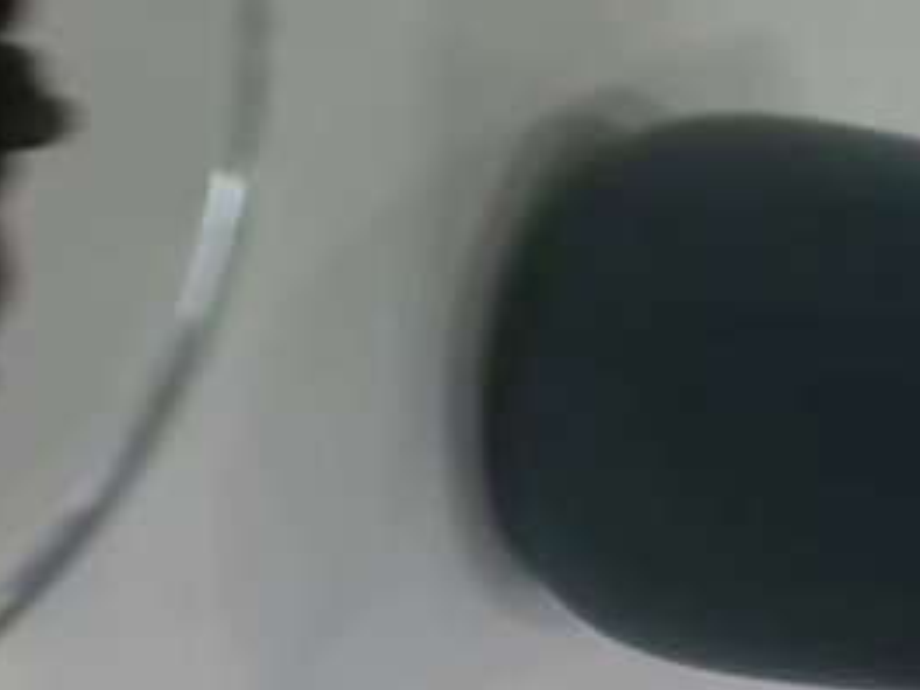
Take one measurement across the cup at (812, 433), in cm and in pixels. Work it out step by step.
Actual span ≈ 8.9 cm
Endpoints: (772, 676), (863, 130)
Span in the image = √((863 − 772)² + (676 − 130)²) = 554 px
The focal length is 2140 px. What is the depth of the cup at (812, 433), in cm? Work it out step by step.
Depth = focal length × actual span ÷ span in the image = 2140 × 8.9 ÷ 554 = 34.4 cm
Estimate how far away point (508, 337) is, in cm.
34.9
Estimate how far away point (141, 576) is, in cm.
28.9
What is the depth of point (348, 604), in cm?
32.8
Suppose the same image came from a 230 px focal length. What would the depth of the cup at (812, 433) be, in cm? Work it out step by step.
Depth = focal length × actual span ÷ span in the image = 230 × 8.9 ÷ 554 = 3.7 cm
